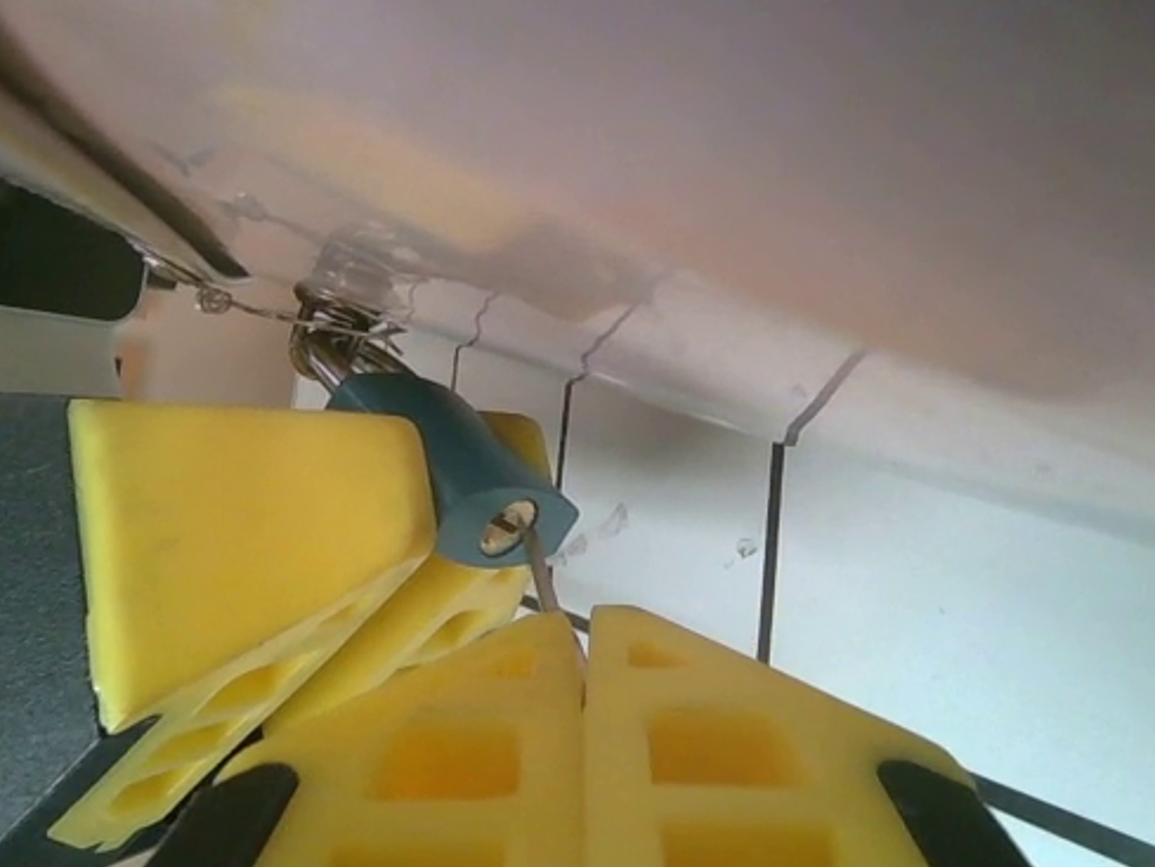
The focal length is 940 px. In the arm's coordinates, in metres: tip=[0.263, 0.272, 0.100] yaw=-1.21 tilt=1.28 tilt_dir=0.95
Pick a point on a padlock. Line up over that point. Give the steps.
Padlock: at (480, 487)
Where the gripper would land: (1132, 684)
Error right in the picture ≈ -0.013 m
Error up in the picture ≈ 0.021 m
Picture right, in the arm's axes = (cos(yaw), sin(yaw)) = (cos(-1.21), sin(-1.21)) = (0.353, -0.936)
Picture up, in the arm's axes = (-sin(yaw), cos(yaw)) = (0.936, 0.353)
Move = error right · picture right + error up · picture up = -0.013 · (0.353, -0.936) + 0.021 · (0.936, 0.353) = (0.015, 0.020) m
Target = tip + move = (0.263, 0.272) + (0.015, 0.020) = (0.278, 0.292) m
Distance to move = √(0.015² + 0.020²) = 0.025 m
Lined up to begin with (within 0.02 m)? 0.025 ≥ 0.02, so no
